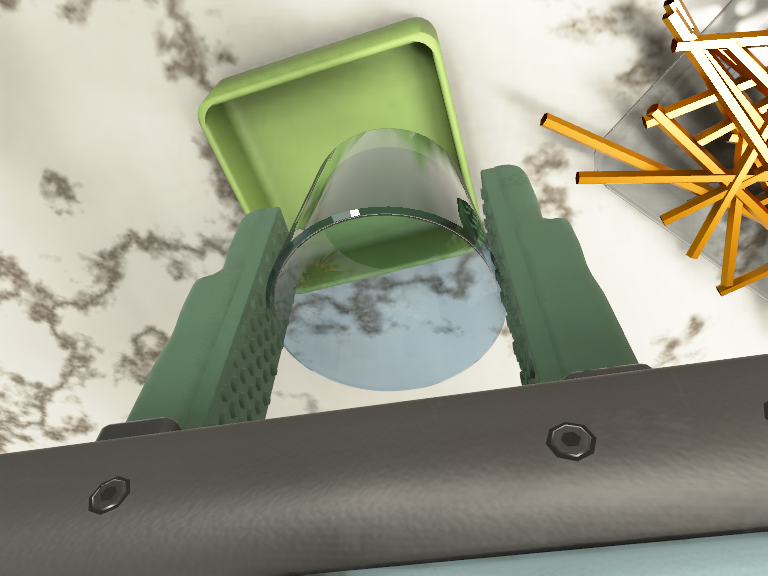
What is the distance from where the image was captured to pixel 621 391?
6.2cm

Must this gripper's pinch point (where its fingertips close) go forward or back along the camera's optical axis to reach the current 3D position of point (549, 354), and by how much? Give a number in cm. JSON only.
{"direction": "back", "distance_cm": 6.5}

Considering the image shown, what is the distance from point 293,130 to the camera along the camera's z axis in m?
0.238

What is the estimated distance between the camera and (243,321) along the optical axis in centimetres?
11.3

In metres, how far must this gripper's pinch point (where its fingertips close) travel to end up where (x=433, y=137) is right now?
0.099

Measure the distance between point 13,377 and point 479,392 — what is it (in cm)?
34.5

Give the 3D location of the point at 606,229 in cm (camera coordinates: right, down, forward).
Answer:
(10.1, -2.7, 26.6)

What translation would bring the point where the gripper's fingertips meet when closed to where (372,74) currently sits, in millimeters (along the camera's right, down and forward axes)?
(-5, -65, 72)

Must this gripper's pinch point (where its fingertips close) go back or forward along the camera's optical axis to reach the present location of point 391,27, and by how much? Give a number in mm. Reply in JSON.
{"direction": "forward", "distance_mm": 56}

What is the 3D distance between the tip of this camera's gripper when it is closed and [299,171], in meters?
0.108

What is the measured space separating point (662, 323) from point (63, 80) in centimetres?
29.5

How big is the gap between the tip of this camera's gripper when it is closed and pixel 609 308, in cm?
7.2

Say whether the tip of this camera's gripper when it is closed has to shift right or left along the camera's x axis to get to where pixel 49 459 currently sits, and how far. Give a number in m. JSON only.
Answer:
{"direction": "left", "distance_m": 0.042}

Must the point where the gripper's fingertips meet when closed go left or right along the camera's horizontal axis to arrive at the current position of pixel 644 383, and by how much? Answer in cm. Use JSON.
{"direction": "right", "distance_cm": 2.7}

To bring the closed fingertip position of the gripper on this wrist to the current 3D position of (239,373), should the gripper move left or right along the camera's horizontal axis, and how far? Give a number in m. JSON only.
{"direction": "left", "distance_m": 0.027}

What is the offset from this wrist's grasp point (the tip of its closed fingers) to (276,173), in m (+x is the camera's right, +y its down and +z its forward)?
(-0.046, -0.032, 0.098)

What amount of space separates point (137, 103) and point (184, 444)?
20.5 cm

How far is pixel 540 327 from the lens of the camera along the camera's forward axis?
0.303 feet

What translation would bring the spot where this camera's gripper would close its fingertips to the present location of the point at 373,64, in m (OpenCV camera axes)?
(-0.004, -0.068, 0.070)

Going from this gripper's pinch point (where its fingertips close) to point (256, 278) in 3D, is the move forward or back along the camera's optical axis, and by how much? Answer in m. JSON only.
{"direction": "back", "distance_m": 0.028}
